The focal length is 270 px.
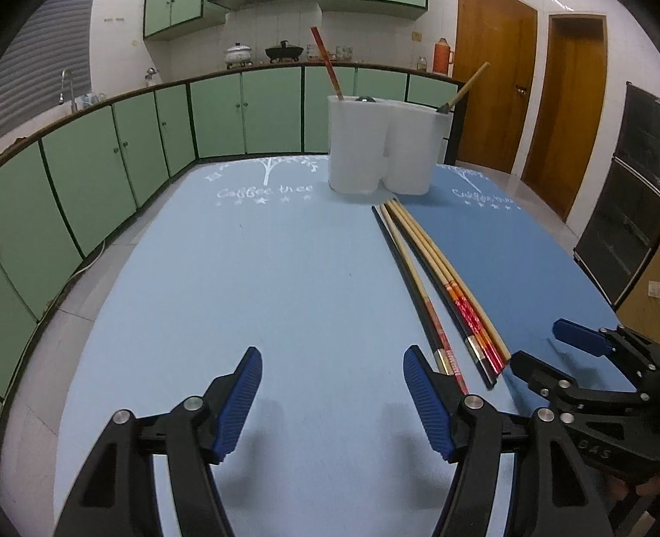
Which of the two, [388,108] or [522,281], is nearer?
[522,281]

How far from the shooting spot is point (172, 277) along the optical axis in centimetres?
21.2

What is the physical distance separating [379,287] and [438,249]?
8.3 cm

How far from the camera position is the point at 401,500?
0.093m

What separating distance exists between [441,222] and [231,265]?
0.239m

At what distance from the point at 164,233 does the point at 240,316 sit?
170mm

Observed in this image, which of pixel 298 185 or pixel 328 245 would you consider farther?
pixel 298 185

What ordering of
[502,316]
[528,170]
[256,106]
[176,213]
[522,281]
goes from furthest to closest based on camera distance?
[528,170]
[256,106]
[176,213]
[522,281]
[502,316]

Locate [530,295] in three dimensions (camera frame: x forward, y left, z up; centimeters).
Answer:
(20.8, -19.9, -2.5)

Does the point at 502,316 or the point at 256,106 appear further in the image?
the point at 256,106

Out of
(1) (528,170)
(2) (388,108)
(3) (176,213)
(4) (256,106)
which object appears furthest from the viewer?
(1) (528,170)

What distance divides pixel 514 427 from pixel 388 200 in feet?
0.976

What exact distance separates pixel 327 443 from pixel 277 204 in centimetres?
26.2

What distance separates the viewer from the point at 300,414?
133 millimetres

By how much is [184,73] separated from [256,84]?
112.0cm

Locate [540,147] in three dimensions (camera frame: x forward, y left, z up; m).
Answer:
(1.869, -2.148, 1.279)

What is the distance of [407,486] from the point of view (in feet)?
0.325

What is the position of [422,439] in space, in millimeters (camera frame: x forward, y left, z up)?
(120, -52, -95)

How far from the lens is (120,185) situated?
1.108 meters

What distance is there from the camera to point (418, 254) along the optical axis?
0.798ft

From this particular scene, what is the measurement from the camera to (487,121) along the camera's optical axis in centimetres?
198.3

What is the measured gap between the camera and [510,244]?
27.3cm

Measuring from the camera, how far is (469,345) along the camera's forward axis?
16.5cm
